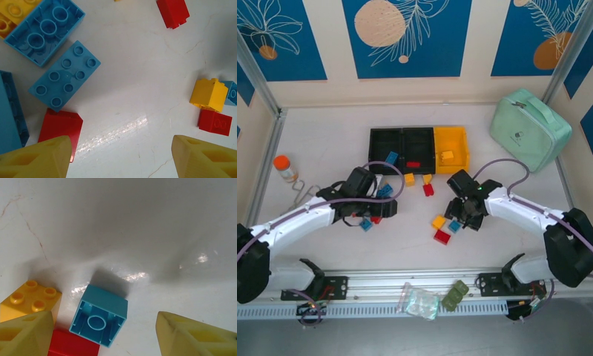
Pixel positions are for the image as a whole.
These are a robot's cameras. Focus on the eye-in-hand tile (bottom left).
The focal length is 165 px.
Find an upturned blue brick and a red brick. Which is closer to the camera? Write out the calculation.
Upturned blue brick: pixel (99, 315), depth: about 10.9 cm
Red brick: pixel (74, 350), depth: about 13.2 cm
Depths: 10.9 < 13.2
Closer to the camera: upturned blue brick
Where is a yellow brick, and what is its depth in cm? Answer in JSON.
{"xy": [31, 300], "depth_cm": 11.6}
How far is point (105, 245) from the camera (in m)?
0.112
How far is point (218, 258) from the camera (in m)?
0.101
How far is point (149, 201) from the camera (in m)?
0.096
